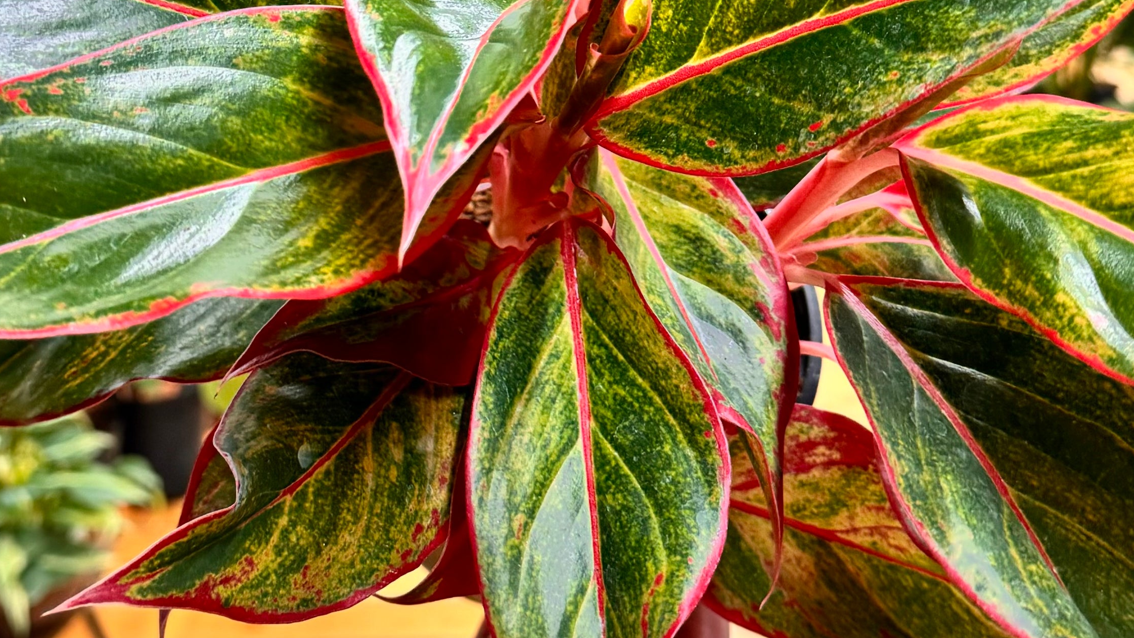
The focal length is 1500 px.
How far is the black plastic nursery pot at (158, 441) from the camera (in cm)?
347.5
